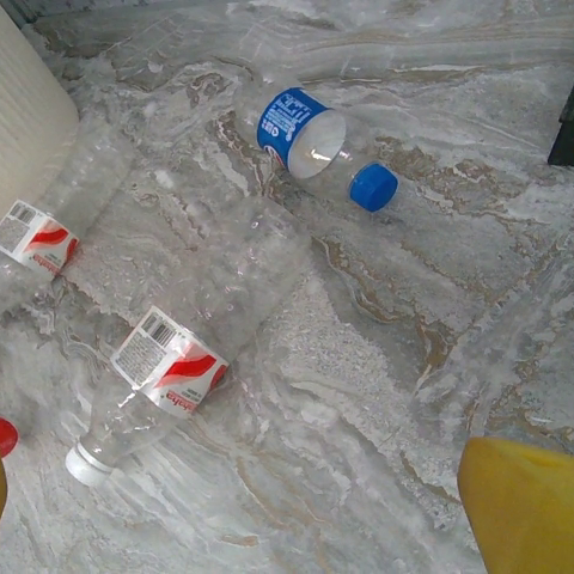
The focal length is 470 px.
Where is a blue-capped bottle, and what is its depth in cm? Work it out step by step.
Pixel: (325, 148)
Edge pixels: (292, 177), (336, 111)
Size in the image = √((336 - 292)² + (177 - 111)²) = 79 px
True size ≈ 5.6 cm
Depth = focal length · true size / size in the image = 470 · 5.6 / 79 = 33.3 cm
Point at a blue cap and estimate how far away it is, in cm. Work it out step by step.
Pixel: (373, 185)
Edge pixels: (358, 202), (389, 171)
Size in the image = √((389 - 358)² + (202 - 171)²) = 44 px
True size ≈ 2.9 cm
Depth = focal length · true size / size in the image = 470 · 2.9 / 44 = 31.0 cm
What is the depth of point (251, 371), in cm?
33.6
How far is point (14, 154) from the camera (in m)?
0.484
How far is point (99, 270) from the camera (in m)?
0.439
